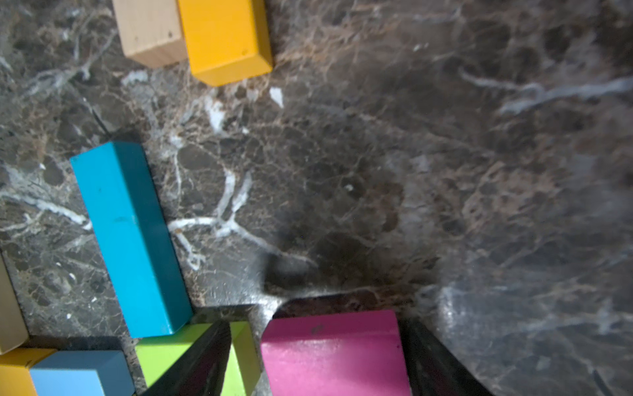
> The gripper tips — how far from the pink block @ <332, 353>? Reply in plain English.
It's 11 millimetres.
